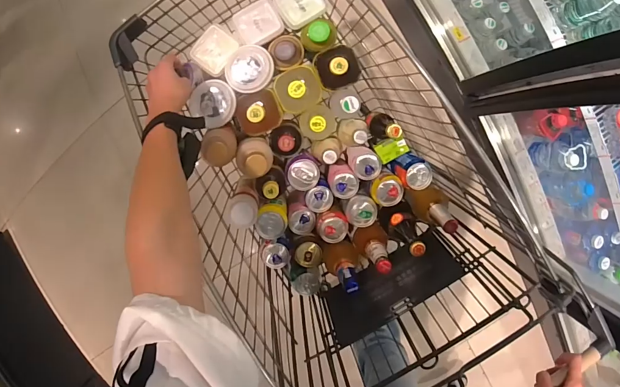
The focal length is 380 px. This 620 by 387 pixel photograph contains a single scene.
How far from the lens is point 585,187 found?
0.786m

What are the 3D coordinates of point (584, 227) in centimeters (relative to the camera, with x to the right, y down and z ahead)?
(80.3, 8.7, 88.6)

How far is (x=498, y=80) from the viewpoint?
756 millimetres

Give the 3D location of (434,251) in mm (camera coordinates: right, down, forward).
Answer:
(230, 107, 665)

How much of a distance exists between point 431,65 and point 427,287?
2.127 ft

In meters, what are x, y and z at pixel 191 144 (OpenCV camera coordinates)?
(-0.167, -0.070, 0.503)

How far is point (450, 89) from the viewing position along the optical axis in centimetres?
97.1

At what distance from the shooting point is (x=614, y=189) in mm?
684

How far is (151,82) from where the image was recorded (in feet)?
1.698

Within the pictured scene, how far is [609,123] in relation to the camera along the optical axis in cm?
67.0

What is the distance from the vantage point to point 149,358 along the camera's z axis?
221 mm

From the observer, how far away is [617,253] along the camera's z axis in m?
0.830

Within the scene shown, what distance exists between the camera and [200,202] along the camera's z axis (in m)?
0.611
